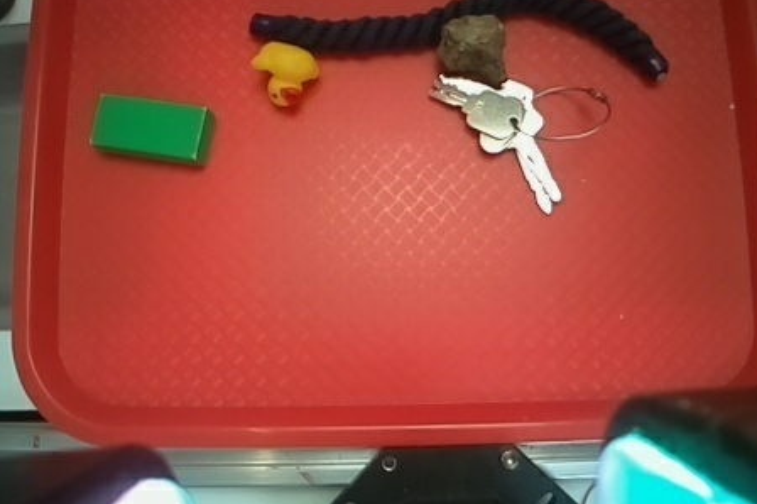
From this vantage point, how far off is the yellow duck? 28 centimetres
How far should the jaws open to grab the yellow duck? 3 centimetres
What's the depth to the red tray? 29 centimetres
